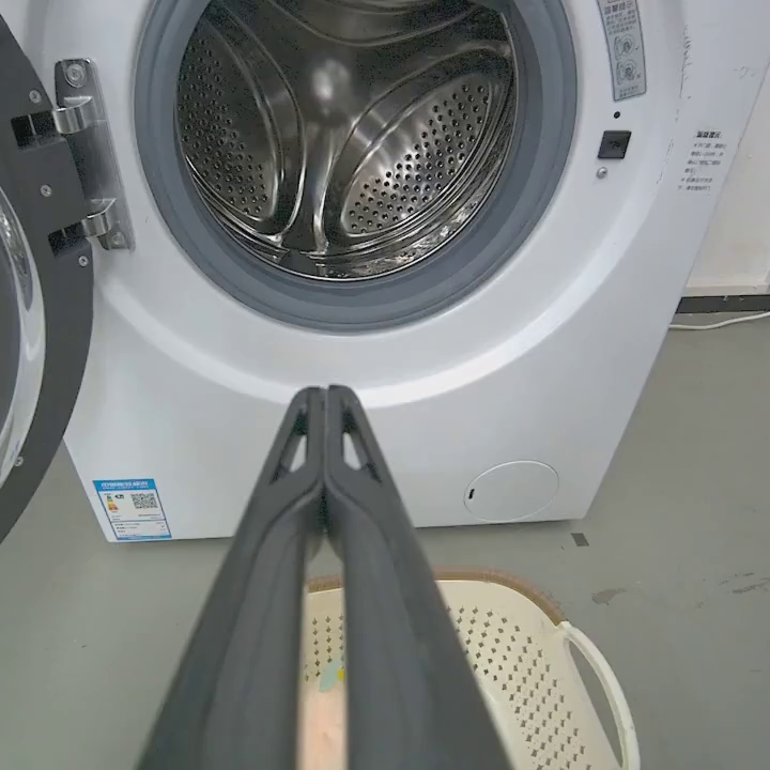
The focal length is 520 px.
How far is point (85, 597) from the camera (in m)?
0.62
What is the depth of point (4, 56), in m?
0.30
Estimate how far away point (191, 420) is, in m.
0.53
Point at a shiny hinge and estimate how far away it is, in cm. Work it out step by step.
Position in the image: (78, 116)
Endpoints: (66, 59), (111, 248)
Size in the image = √((111 - 66)² + (248 - 59)²) = 194 px
True size ≈ 13.8 cm
Distance from the camera = focal length · true size / size in the image = 520 · 13.8 / 194 = 37.0 cm
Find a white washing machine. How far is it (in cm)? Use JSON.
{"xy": [82, 220], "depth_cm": 38.7}
